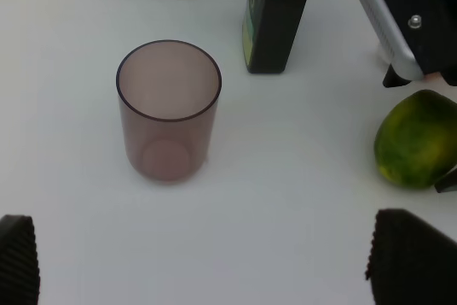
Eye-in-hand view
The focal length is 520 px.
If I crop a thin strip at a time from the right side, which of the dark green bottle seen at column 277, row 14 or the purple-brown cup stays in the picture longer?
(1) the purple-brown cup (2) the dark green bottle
(1) the purple-brown cup

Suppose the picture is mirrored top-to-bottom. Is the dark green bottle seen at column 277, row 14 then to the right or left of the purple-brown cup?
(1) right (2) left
(1) right

